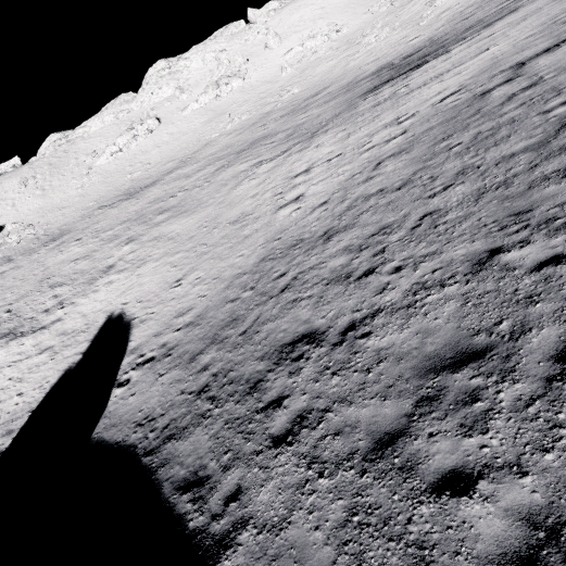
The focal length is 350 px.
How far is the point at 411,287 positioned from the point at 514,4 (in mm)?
32867

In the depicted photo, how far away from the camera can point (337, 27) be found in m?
53.5

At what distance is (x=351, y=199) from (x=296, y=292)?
5.19m

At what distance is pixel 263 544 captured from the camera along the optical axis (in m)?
5.44

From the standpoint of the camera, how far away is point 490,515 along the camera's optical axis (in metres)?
3.96

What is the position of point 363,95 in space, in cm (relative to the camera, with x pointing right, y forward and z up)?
(619, 2671, 1444)

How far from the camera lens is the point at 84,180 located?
170ft

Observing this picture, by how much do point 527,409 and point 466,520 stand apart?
163 cm

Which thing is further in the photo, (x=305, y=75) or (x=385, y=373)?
(x=305, y=75)

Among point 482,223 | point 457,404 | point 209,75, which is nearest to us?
point 457,404

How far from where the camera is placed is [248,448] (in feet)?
23.9

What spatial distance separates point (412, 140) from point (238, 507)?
47.2ft

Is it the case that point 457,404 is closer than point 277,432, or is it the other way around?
point 457,404

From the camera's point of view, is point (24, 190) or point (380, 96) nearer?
point (380, 96)

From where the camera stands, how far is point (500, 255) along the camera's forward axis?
696 cm

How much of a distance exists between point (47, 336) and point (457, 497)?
2405cm

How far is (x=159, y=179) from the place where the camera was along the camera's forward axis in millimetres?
42435

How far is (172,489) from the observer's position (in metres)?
7.74

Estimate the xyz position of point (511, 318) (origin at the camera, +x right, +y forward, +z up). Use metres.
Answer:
(3.77, 5.74, -0.59)

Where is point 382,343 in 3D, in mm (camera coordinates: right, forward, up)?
(2069, 7192, -1260)

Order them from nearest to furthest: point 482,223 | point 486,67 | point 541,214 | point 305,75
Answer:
point 541,214, point 482,223, point 486,67, point 305,75

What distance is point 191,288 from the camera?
17261mm

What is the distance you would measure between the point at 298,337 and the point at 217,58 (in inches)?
2818
